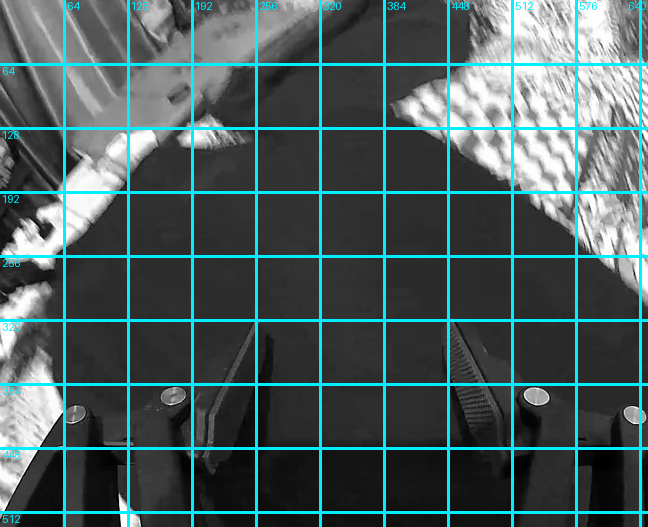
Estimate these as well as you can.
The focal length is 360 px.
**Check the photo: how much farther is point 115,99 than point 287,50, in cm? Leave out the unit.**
25.1

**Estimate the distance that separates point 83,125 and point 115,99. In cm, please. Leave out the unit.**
82.2

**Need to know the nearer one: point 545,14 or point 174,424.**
point 174,424

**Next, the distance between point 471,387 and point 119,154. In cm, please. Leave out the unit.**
53.5

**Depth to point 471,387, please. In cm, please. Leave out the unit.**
8.2

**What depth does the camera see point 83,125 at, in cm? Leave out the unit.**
119.7

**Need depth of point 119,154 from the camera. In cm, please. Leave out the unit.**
44.8

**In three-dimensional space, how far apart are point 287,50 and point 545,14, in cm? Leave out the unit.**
39.9

